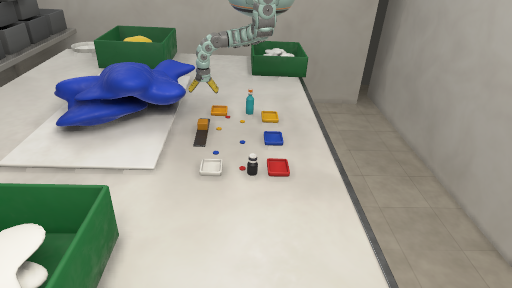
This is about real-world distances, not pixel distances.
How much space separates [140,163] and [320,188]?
0.74 m

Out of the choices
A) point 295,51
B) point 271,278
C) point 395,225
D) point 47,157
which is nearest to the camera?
point 271,278

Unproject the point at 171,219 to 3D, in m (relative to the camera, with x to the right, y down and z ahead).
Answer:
(-0.287, 0.256, 1.135)

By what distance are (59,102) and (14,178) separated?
0.73m

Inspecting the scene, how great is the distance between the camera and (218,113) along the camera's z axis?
182.9cm

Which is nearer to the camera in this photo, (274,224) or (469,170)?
(274,224)

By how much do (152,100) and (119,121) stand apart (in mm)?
234

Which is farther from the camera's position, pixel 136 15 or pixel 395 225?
pixel 136 15

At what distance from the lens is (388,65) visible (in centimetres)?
376.0

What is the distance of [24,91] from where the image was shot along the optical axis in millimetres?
1997

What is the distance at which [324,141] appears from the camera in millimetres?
1654

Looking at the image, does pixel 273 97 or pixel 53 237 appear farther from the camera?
pixel 273 97

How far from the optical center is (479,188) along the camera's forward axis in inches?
90.79

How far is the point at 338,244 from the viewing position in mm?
1075

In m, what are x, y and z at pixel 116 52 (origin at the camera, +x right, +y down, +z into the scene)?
(-0.985, -0.646, 2.363)

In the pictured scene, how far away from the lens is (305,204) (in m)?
1.24

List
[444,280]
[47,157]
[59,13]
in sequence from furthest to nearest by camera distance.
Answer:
[59,13] → [444,280] → [47,157]

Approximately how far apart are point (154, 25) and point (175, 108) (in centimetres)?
210.1

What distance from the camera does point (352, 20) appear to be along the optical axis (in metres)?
3.60

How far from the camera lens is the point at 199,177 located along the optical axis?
1347mm

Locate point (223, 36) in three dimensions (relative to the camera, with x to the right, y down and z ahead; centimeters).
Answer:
(-14.9, -49.2, 153.0)

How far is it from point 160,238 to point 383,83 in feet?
11.42

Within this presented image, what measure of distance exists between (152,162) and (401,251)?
1623 mm
